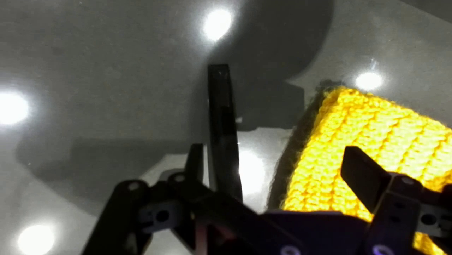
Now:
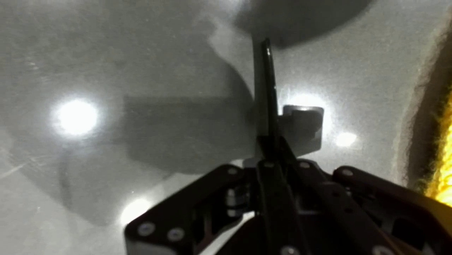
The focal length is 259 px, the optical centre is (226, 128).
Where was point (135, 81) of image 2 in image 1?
[67, 69]
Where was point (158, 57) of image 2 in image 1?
[94, 57]
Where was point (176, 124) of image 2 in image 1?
[92, 114]
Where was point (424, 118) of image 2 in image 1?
[287, 164]
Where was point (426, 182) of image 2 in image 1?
hidden
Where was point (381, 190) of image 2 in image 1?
on the gripper
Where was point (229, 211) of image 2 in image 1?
on the gripper
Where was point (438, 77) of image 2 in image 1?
[300, 135]
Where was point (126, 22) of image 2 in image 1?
[76, 22]
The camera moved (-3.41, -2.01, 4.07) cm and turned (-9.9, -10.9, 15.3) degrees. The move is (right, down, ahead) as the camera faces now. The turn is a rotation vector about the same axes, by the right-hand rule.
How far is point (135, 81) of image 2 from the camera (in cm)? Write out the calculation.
Same point in image 1: (67, 69)
Lens distortion: small
Without the rotation = (67, 69) rotated by (9.9, 10.9, -15.3) degrees = (109, 65)
Disparity in x = 109 − 135 = -26 px
Pixels from centre = 109 − 226 = -117 px
Depth = (focal length × move right − pixels from centre × move ahead) ÷ disparity = (259 × (-3.41) − (-117) × 4.07) ÷ (-26) = (-883.19 − (-476.19)) ÷ (-26) = -407 ÷ (-26) = 15.7 cm
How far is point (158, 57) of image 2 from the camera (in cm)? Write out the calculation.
Same point in image 1: (94, 57)
Lens distortion: small
Without the rotation = (94, 57) rotated by (9.9, 10.9, -15.3) degrees = (127, 45)
Disparity in x = 127 − 158 = -31 px
Pixels from centre = 127 − 226 = -99 px
Depth = (focal length × move right − pixels from centre × move ahead) ÷ disparity = (259 × (-3.41) − (-99) × 4.07) ÷ (-31) = (-883.19 − (-402.93)) ÷ (-31) = -480.26 ÷ (-31) = 15.5 cm
